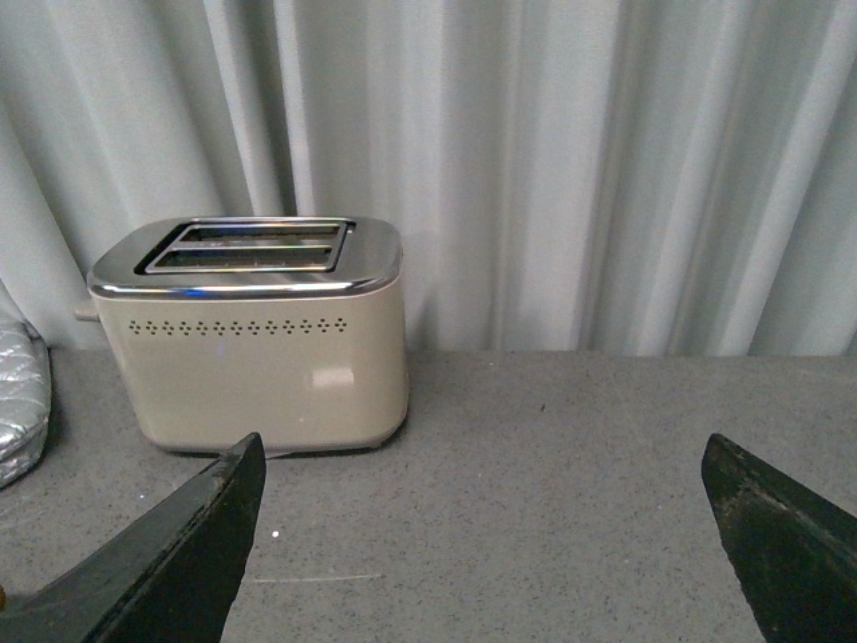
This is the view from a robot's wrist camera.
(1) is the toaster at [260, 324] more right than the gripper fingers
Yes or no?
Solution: No.
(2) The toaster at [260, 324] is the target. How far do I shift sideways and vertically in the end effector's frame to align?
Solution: It's 14 centimeters left and 13 centimeters down.
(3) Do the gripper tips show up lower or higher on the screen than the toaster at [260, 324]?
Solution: The gripper tips are lower in the picture.
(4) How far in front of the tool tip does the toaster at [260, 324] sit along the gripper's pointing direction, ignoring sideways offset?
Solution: Roughly 28 centimeters ahead of the tips.
